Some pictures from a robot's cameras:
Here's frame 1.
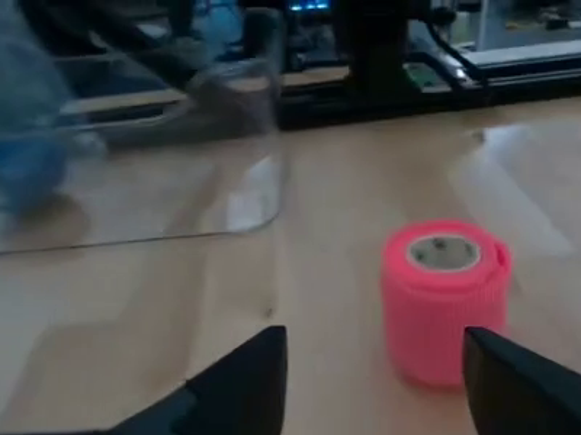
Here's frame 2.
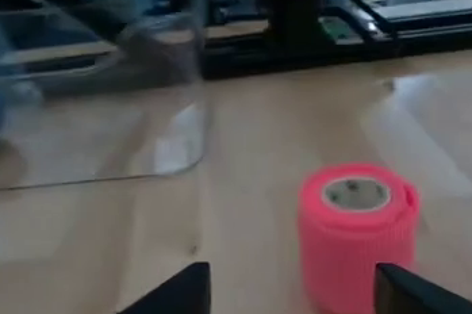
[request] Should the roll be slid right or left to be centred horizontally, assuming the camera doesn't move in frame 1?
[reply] left
